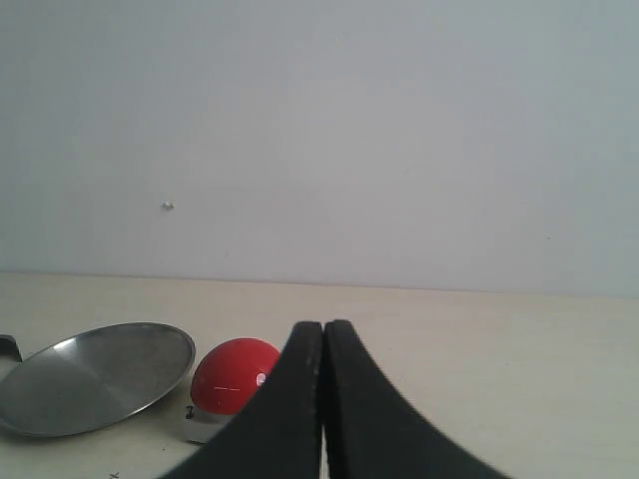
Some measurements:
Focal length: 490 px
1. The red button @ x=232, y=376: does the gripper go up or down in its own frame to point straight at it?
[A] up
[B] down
B
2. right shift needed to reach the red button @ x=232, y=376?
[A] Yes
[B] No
B
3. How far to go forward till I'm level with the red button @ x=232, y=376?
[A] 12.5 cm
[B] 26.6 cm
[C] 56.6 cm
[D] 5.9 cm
B
